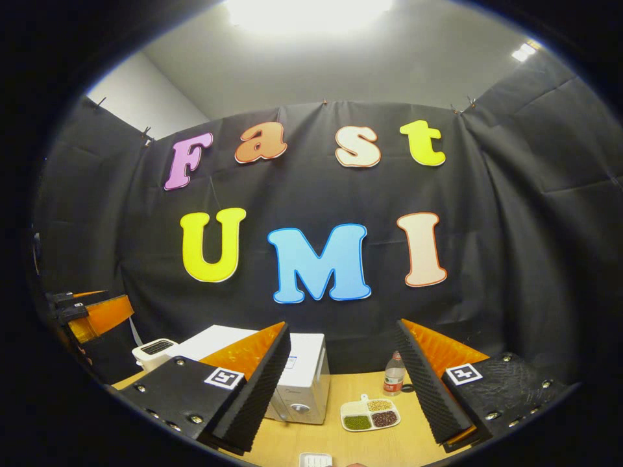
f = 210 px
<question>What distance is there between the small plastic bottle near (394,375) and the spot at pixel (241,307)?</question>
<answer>0.563 m</answer>
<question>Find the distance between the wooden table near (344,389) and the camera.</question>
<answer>0.494 m</answer>
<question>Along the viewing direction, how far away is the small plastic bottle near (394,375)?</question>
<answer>0.408 m</answer>
